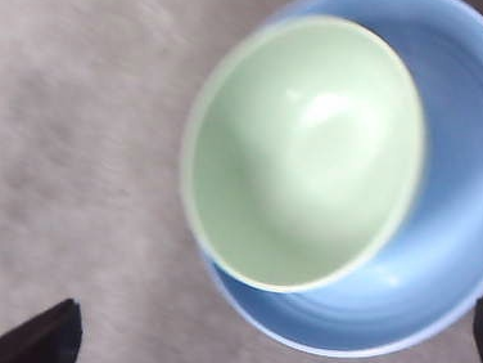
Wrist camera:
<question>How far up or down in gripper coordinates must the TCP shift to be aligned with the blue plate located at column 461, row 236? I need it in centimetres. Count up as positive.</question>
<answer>-5.9</answer>
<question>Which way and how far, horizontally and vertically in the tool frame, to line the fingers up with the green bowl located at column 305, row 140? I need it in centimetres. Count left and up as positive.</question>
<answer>-1.7, -3.1</answer>
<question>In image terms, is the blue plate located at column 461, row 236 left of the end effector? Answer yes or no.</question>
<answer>no</answer>
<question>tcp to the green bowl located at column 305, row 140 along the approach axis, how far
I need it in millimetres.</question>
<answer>222</answer>
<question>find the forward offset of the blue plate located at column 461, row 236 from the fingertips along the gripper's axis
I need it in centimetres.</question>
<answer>15.4</answer>
